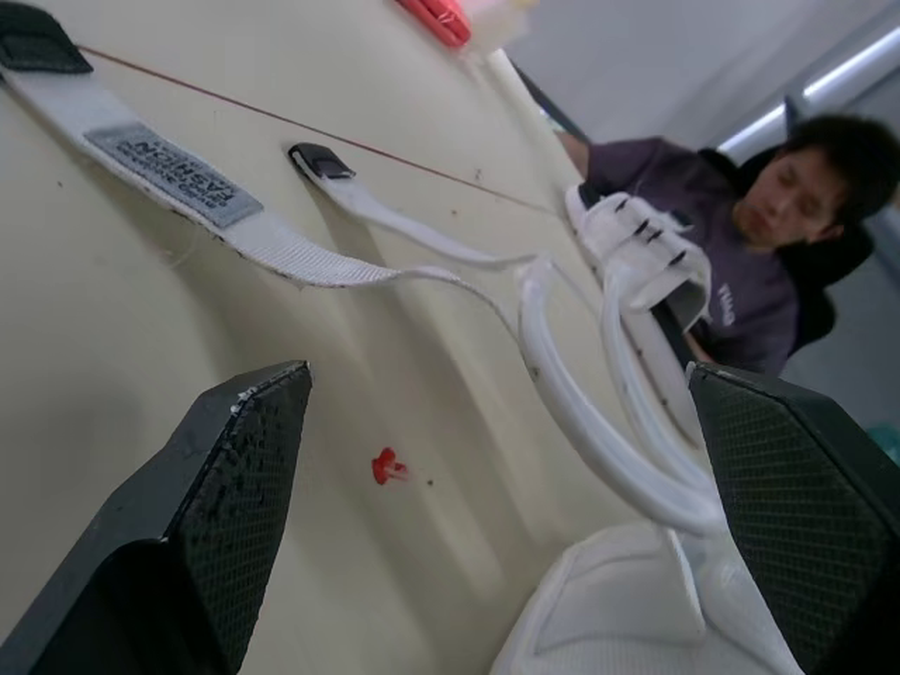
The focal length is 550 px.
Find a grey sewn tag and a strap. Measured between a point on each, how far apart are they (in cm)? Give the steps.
Grey sewn tag: at (145, 153), depth ≈ 13.5 cm
Strap: at (186, 176), depth ≈ 13.7 cm
Offset across the image ≈ 1.0 cm
Depth offset = 13.7 − 13.5 = 0.2 cm
Total distance = √(offset across the image² + depth offset²) = √(1.0² + 0.2²) = 1.0 cm
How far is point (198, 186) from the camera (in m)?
0.137
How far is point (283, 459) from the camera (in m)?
0.086
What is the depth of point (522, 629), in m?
0.145
